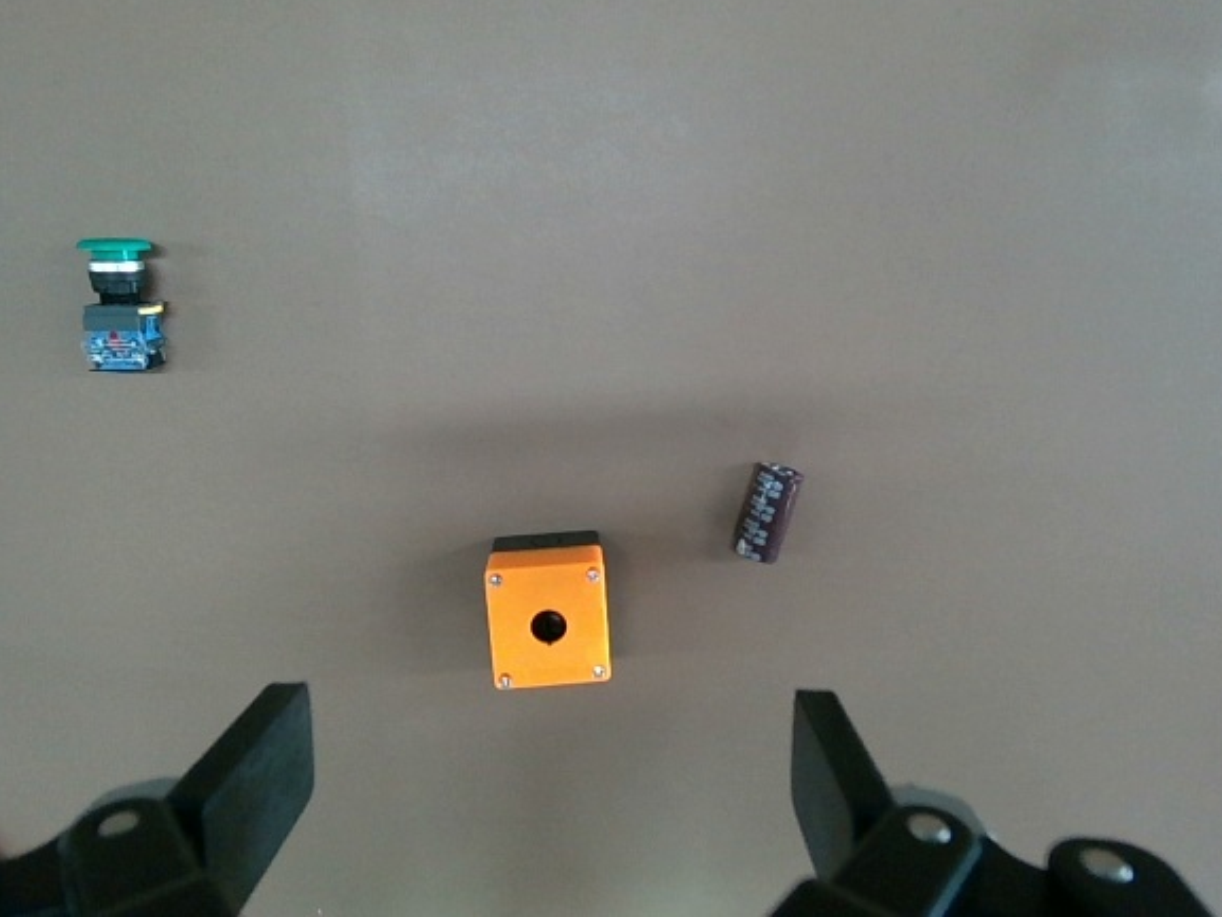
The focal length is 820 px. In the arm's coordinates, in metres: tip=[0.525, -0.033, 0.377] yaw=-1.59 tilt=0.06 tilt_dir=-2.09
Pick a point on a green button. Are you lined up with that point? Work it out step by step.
Green button: at (121, 302)
Going straight down, the gripper lands at: (561, 418)
Gap right in the image ≈ -0.261 m
Gap up in the image ≈ 0.080 m
Image right, in the arm's axes = (cos(yaw), sin(yaw)) = (cos(-1.59), sin(-1.59)) = (-0.019, -1.000)
Image up, in the arm's axes = (-sin(yaw), cos(yaw)) = (1.000, -0.019)
Move = gap right × image right + gap up × image up = -0.261 × (-0.019, -1.000) + 0.080 × (1.000, -0.019) = (0.085, 0.259) m
Goal = tip + move = (0.525, -0.033) + (0.085, 0.259) = (0.610, 0.226) m
Distance to move = √(0.085² + 0.259²) = 0.273 m
Lined up (within 0.02 m)? 0.273 ≥ 0.02, so no
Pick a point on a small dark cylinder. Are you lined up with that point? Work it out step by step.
Small dark cylinder: at (769, 512)
Going straight down, the gripper lands at: (561, 418)
Gap right in the image ≈ 0.133 m
Gap up in the image ≈ -0.062 m
Image right, in the arm's axes = (cos(yaw), sin(yaw)) = (cos(-1.59), sin(-1.59)) = (-0.019, -1.000)
Image up, in the arm's axes = (-sin(yaw), cos(yaw)) = (1.000, -0.019)
Move = gap right × image right + gap up × image up = 0.133 × (-0.019, -1.000) + (-0.062) × (1.000, -0.019) = (-0.065, -0.132) m
Goal = tip + move = (0.525, -0.033) + (-0.065, -0.132) = (0.460, -0.165) m
Distance to move = √((-0.065)² + (-0.132)²) = 0.147 m
Lined up (within 0.02 m)? 0.147 ≥ 0.02, so no
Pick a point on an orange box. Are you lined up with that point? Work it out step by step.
Orange box: at (548, 610)
Going straight down, the gripper lands at: (561, 418)
Gap right in the image ≈ -0.011 m
Gap up in the image ≈ -0.108 m
Image right, in the arm's axes = (cos(yaw), sin(yaw)) = (cos(-1.59), sin(-1.59)) = (-0.019, -1.000)
Image up, in the arm's axes = (-sin(yaw), cos(yaw)) = (1.000, -0.019)
Move = gap right × image right + gap up × image up = -0.011 × (-0.019, -1.000) + (-0.108) × (1.000, -0.019) = (-0.108, 0.013) m
Goal = tip + move = (0.525, -0.033) + (-0.108, 0.013) = (0.417, -0.020) m
Distance to move = √((-0.108)² + 0.013²) = 0.109 m
Lined up (within 0.02 m)? 0.109 ≥ 0.02, so no
